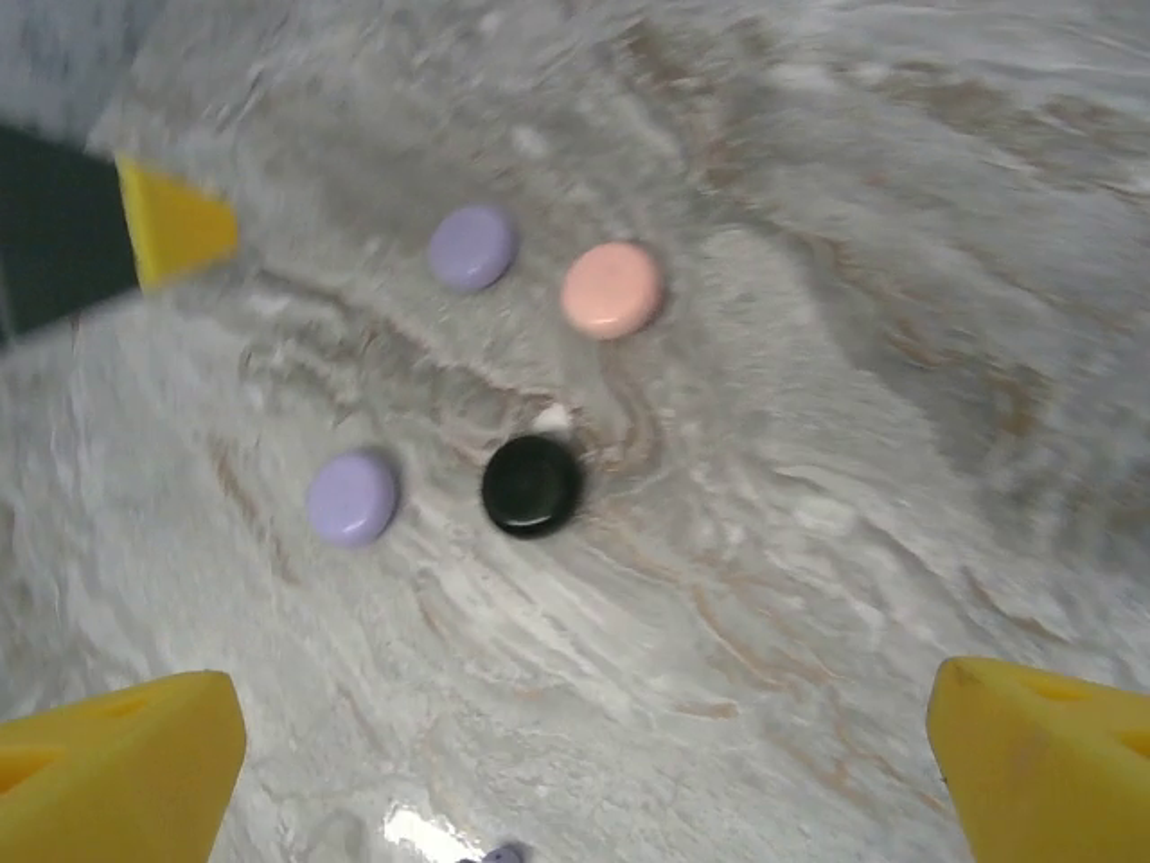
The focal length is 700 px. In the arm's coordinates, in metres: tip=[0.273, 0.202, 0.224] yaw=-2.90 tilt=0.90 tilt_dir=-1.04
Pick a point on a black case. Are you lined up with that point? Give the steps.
Black case: pixel (532, 486)
Spot straight below the gripper: (763, 710)
Gap right in the image ≈ -0.092 m
Gap up in the image ≈ 0.096 m
Image right, in the arm's axes = (cos(yaw), sin(yaw)) = (cos(-2.90), sin(-2.90)) = (-0.971, -0.239)
Image up, in the arm's axes = (-sin(yaw), cos(yaw)) = (0.239, -0.971)
Move = gap right × image right + gap up × image up = -0.092 × (-0.971, -0.239) + 0.096 × (0.239, -0.971) = (0.112, -0.071) m
New position = tip + move = (0.273, 0.202) + (0.112, -0.071) = (0.385, 0.131) m
Distance to move = √(0.112² + (-0.071)²) = 0.133 m
Lined up (within 0.02 m)? 0.133 ≥ 0.02, so no
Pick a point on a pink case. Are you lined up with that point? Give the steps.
Pink case: pixel (613, 290)
Spot straight below the gripper: (763, 710)
Gap right in the image ≈ -0.049 m
Gap up in the image ≈ 0.188 m
Image right, in the arm's axes = (cos(yaw), sin(yaw)) = (cos(-2.90), sin(-2.90)) = (-0.971, -0.239)
Image up, in the arm's axes = (-sin(yaw), cos(yaw)) = (0.239, -0.971)
Move = gap right × image right + gap up × image up = -0.049 × (-0.971, -0.239) + 0.188 × (0.239, -0.971) = (0.093, -0.171) m
New position = tip + move = (0.273, 0.202) + (0.093, -0.171) = (0.366, 0.031) m
Distance to move = √(0.093² + (-0.171)²) = 0.195 m
Lined up (within 0.02 m)? 0.195 ≥ 0.02, so no
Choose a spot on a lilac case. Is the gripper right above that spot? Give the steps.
Lilac case: pixel (353, 497)
Spot straight below the gripper: (763, 710)
Gap right in the image ≈ -0.190 m
Gap up in the image ≈ 0.100 m
Image right, in the arm's axes = (cos(yaw), sin(yaw)) = (cos(-2.90), sin(-2.90)) = (-0.971, -0.239)
Image up, in the arm's axes = (-sin(yaw), cos(yaw)) = (0.239, -0.971)
Move = gap right × image right + gap up × image up = -0.190 × (-0.971, -0.239) + 0.100 × (0.239, -0.971) = (0.208, -0.052) m
New position = tip + move = (0.273, 0.202) + (0.208, -0.052) = (0.481, 0.150) m
Distance to move = √(0.208² + (-0.052)²) = 0.214 m
Lined up (within 0.02 m)? 0.214 ≥ 0.02, so no
